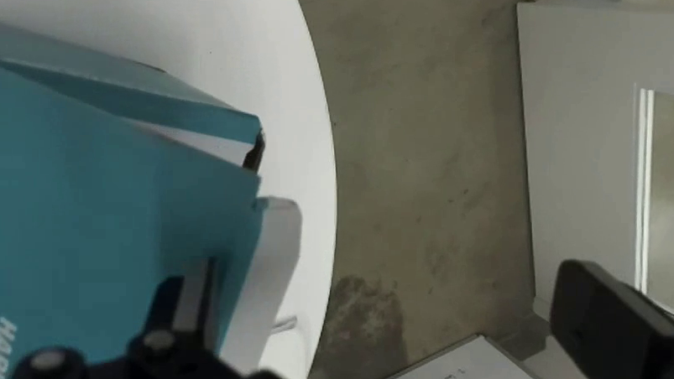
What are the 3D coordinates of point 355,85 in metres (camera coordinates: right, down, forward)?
(0.037, -0.226, 1.355)

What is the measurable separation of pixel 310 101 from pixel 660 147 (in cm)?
190.0

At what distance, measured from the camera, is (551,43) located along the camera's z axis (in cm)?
147.4

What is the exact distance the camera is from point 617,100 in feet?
4.570

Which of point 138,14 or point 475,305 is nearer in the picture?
point 138,14

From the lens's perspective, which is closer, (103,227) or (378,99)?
(103,227)

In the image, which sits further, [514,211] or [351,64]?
[514,211]

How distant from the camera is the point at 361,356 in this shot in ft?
5.352

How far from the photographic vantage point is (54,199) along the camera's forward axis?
0.185 metres

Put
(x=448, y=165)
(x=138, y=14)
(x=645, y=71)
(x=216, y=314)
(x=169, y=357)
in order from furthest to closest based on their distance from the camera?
(x=448, y=165), (x=645, y=71), (x=138, y=14), (x=216, y=314), (x=169, y=357)

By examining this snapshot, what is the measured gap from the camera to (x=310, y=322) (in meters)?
0.594

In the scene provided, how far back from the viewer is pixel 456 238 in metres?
1.671

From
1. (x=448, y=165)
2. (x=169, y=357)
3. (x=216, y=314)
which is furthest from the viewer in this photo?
(x=448, y=165)

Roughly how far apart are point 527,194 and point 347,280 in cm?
59.4

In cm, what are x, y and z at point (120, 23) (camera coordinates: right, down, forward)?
(-14.4, -11.1, 39.9)

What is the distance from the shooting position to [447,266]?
1.691 metres

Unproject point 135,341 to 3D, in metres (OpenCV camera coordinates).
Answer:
(-0.039, 0.029, 0.114)

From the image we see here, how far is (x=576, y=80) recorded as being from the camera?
1.458 meters

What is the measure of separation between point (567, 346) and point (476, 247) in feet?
5.247

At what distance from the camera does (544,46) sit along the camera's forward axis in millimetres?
1493

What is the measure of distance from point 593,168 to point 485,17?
436 mm

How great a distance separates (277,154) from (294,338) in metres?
0.184

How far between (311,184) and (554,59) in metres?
1.121
